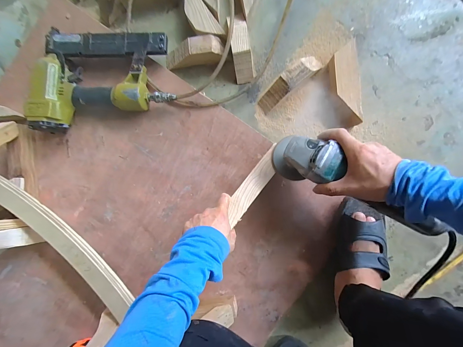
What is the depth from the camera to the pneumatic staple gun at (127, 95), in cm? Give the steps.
Opposite edges: (24, 103), (149, 102)
Real size across the view ≈ 28.8 cm
Size in pixels = √((149 - 24)² + (103 - 102)²) = 125 px
Focal length ≈ 210 px
Depth = focal length · real size / size in pixels = 210 · 28.8 / 125 = 48.4 cm
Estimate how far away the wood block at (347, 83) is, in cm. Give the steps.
Opposite edges: (341, 48), (351, 127)
Real size across the view ≈ 17.6 cm
Size in pixels = √((351 - 341)² + (127 - 48)²) = 80 px
Depth = focal length · real size / size in pixels = 210 · 17.6 / 80 = 46.2 cm
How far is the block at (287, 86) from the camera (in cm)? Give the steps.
Opposite edges: (258, 106), (316, 58)
Real size across the view ≈ 16.5 cm
Size in pixels = √((316 - 258)² + (106 - 58)²) = 75 px
Depth = focal length · real size / size in pixels = 210 · 16.5 / 75 = 46.2 cm
